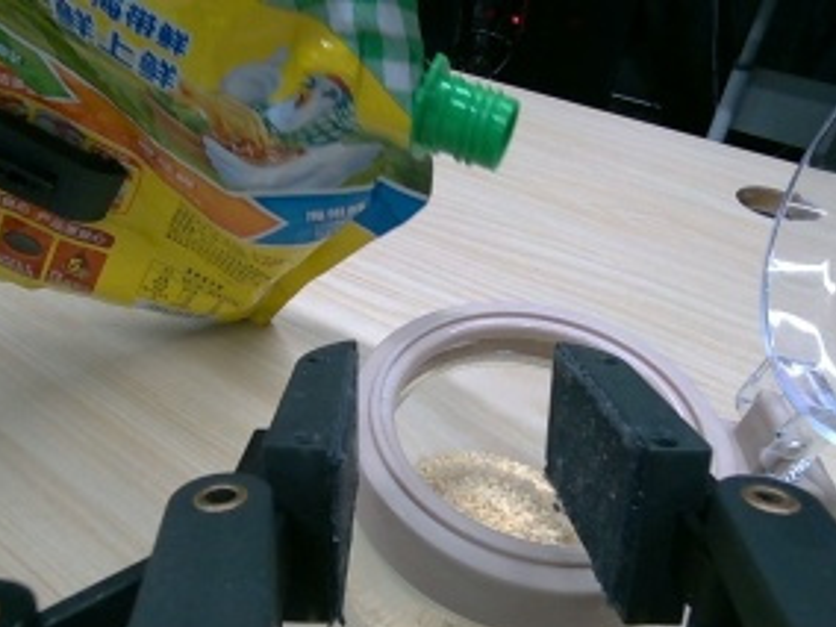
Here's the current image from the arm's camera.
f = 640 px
From the camera's view, the space between the green cap at pixel (469,122) and the pouch at pixel (175,178) lies on which side of the green cap at pixel (469,122), left or right?
=> Left
With pixel x growing to the right, is the x of the green cap at pixel (469,122) minus the x of the pouch at pixel (175,178) negative or positive?
=> Positive
